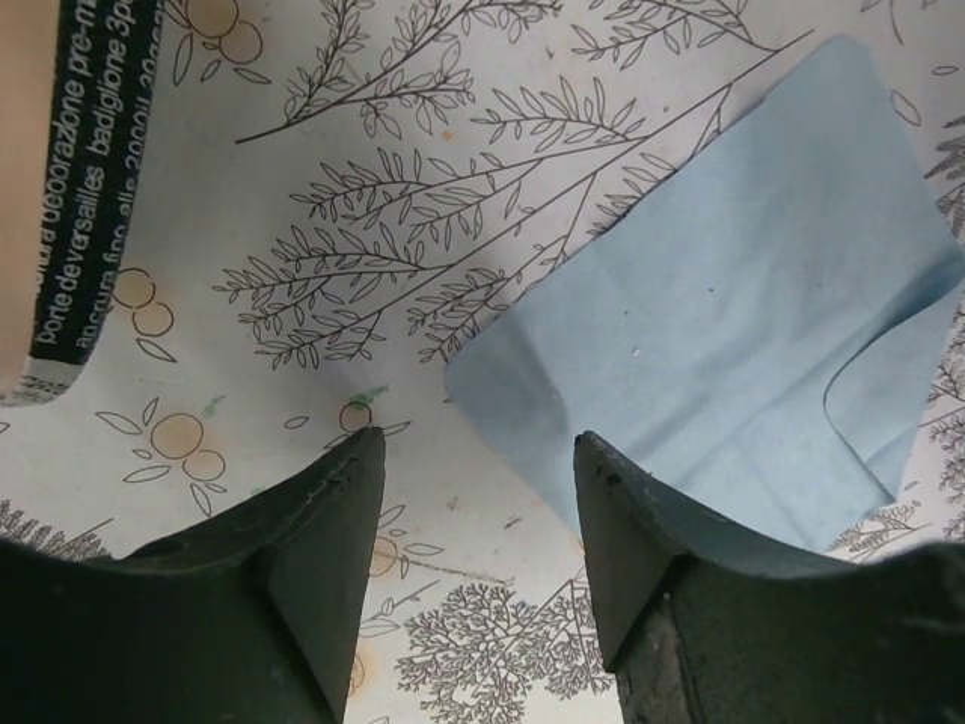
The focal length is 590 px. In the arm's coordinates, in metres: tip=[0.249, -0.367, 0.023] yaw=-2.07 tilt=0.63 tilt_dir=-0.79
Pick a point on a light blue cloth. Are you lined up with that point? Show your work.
Light blue cloth: at (748, 335)
Where the gripper would land if lowered vertically: (470, 431)
Gap right in the picture: about 0.079 m
Gap up in the picture: about 0.025 m
Picture right, in the arm's axes = (cos(yaw), sin(yaw)) = (cos(-2.07), sin(-2.07)) = (-0.479, -0.878)
Picture up, in the arm's axes = (-sin(yaw), cos(yaw)) = (0.878, -0.479)
Move = gap right * picture right + gap up * picture up = 0.079 * (-0.479, -0.878) + 0.025 * (0.878, -0.479) = (-0.016, -0.081) m
Target = tip + move = (0.249, -0.367) + (-0.016, -0.081) = (0.233, -0.448) m
Distance to move = sqrt((-0.016)^2 + (-0.081)^2) = 0.083 m
Lined up (within 0.02 m)? 0.083 >= 0.02, so no
